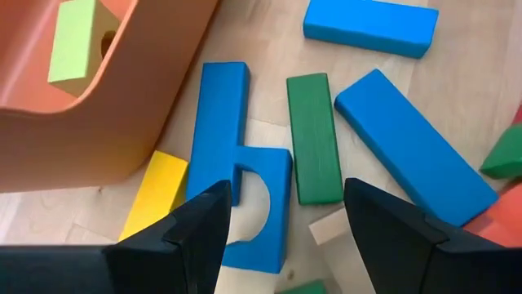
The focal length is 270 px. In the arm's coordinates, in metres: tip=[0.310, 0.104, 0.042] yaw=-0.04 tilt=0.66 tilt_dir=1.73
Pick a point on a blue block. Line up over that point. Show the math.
Blue block: pixel (443, 184)
Going straight down, the gripper lands at: (292, 203)
Offset right in the picture ≈ 0.076 m
Offset up in the picture ≈ 0.007 m
Picture right, in the arm's axes = (cos(yaw), sin(yaw)) = (cos(-0.04), sin(-0.04)) = (0.999, -0.040)
Picture up, in the arm's axes = (-sin(yaw), cos(yaw)) = (0.040, 0.999)
Move = offset right × picture right + offset up × picture up = 0.076 × (0.999, -0.040) + 0.007 × (0.040, 0.999) = (0.076, 0.004) m
Target = tip + move = (0.310, 0.104) + (0.076, 0.004) = (0.386, 0.108) m
Distance to move = √(0.076² + 0.004²) = 0.076 m
Lined up to begin with (within 0.02 m)? 0.076 ≥ 0.02, so no
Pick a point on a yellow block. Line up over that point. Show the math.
Yellow block: pixel (160, 197)
Going straight down, the gripper lands at: (292, 203)
Offset right in the picture ≈ -0.078 m
Offset up in the picture ≈ 0.006 m
Picture right, in the arm's axes = (cos(yaw), sin(yaw)) = (cos(-0.04), sin(-0.04)) = (0.999, -0.040)
Picture up, in the arm's axes = (-sin(yaw), cos(yaw)) = (0.040, 0.999)
Move = offset right × picture right + offset up × picture up = -0.078 × (0.999, -0.040) + 0.006 × (0.040, 0.999) = (-0.078, 0.009) m
Target = tip + move = (0.310, 0.104) + (-0.078, 0.009) = (0.232, 0.113) m
Distance to move = √((-0.078)² + 0.009²) = 0.079 m
Lined up to begin with (within 0.02 m)? 0.079 ≥ 0.02, so no
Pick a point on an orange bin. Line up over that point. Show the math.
Orange bin: pixel (78, 141)
Going straight down, the gripper lands at: (292, 203)
Offset right in the picture ≈ -0.094 m
Offset up in the picture ≈ 0.025 m
Picture right, in the arm's axes = (cos(yaw), sin(yaw)) = (cos(-0.04), sin(-0.04)) = (0.999, -0.040)
Picture up, in the arm's axes = (-sin(yaw), cos(yaw)) = (0.040, 0.999)
Move = offset right × picture right + offset up × picture up = -0.094 × (0.999, -0.040) + 0.025 × (0.040, 0.999) = (-0.093, 0.029) m
Target = tip + move = (0.310, 0.104) + (-0.093, 0.029) = (0.217, 0.133) m
Distance to move = √((-0.093)² + 0.029²) = 0.097 m
Lined up to begin with (within 0.02 m)? 0.097 ≥ 0.02, so no
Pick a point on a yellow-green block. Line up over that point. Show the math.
Yellow-green block: pixel (87, 23)
Going straight down, the gripper lands at: (292, 203)
Offset right in the picture ≈ -0.132 m
Offset up in the picture ≈ 0.120 m
Picture right, in the arm's axes = (cos(yaw), sin(yaw)) = (cos(-0.04), sin(-0.04)) = (0.999, -0.040)
Picture up, in the arm's axes = (-sin(yaw), cos(yaw)) = (0.040, 0.999)
Move = offset right × picture right + offset up × picture up = -0.132 × (0.999, -0.040) + 0.120 × (0.040, 0.999) = (-0.127, 0.125) m
Target = tip + move = (0.310, 0.104) + (-0.127, 0.125) = (0.183, 0.229) m
Distance to move = √((-0.127)² + 0.125²) = 0.178 m
Lined up to begin with (within 0.02 m)? 0.178 ≥ 0.02, so no
